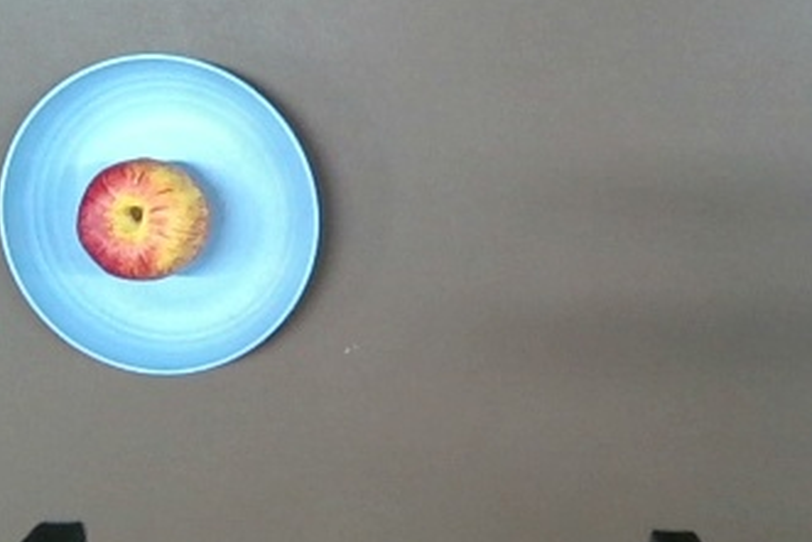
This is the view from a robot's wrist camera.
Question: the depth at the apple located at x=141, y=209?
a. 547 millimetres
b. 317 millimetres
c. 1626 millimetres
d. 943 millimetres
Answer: a.

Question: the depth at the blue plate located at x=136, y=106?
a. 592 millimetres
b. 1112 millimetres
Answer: a.

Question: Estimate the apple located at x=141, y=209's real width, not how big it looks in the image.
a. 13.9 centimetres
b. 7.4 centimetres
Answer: b.

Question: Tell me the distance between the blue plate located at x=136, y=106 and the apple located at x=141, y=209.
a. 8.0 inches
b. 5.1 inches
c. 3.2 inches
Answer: c.

